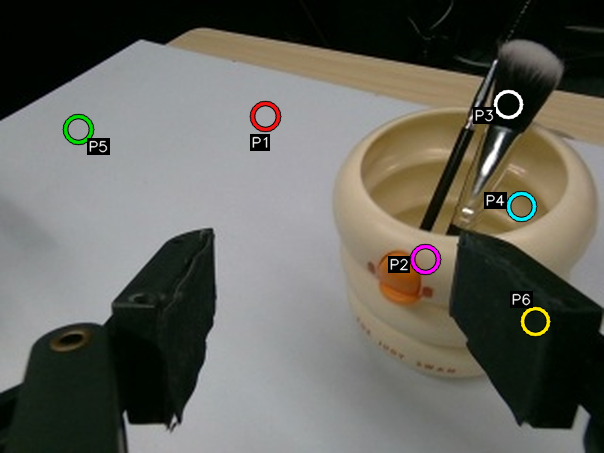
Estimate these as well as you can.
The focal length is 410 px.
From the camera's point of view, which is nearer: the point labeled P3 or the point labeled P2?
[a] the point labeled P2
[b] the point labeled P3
a
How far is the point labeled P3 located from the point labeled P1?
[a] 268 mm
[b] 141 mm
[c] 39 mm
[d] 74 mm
a
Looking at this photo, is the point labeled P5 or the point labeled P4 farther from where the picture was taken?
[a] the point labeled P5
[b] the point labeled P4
a
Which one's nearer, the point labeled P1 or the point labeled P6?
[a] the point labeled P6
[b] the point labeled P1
a
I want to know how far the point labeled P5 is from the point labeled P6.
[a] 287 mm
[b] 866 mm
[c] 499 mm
c
